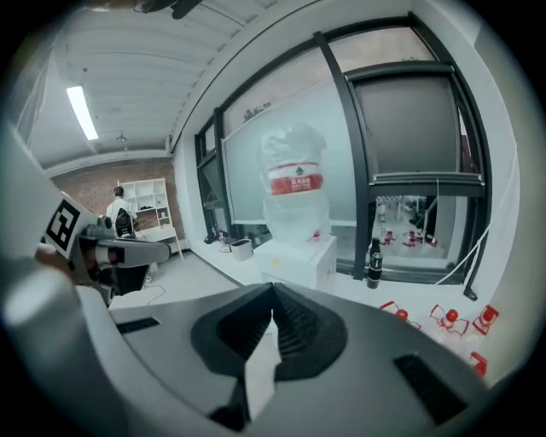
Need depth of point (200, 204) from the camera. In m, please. It's about 2.32 m away.
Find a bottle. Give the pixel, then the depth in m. (293, 148), 0.39 m
